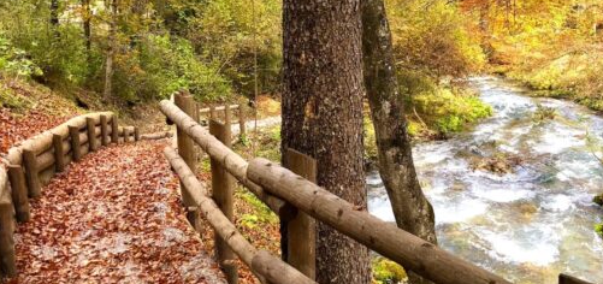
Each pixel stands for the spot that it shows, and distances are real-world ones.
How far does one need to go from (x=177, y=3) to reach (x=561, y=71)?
12.9 m

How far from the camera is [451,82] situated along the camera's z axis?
1989cm

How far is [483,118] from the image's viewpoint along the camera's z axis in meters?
20.6

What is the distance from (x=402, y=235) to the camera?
8.01 feet

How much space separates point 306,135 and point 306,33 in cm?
65

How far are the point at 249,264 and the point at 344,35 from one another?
5.87 feet

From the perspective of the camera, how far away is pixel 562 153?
1601 cm

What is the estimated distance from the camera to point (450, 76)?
19.3m

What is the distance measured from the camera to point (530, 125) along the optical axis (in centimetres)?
1906

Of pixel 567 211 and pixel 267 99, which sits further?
pixel 267 99

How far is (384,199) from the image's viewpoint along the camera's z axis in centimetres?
1339

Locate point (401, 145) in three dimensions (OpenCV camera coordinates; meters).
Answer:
(1.05, 0.03, 5.48)

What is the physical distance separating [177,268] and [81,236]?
1772 mm

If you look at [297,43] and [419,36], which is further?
[419,36]

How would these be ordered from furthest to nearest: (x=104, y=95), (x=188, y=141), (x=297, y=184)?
(x=104, y=95)
(x=188, y=141)
(x=297, y=184)

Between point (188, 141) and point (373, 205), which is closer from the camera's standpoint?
point (188, 141)

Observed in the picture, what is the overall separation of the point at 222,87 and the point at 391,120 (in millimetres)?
17486

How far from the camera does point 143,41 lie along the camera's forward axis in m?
19.6

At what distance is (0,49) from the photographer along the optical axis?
14914 mm

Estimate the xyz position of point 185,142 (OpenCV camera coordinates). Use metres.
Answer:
(-1.40, 0.00, 6.62)

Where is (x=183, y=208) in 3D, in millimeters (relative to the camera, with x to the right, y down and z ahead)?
(-1585, 902, 7391)

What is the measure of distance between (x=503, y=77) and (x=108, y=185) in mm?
25406

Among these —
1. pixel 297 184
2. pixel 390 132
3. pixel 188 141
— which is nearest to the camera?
pixel 297 184
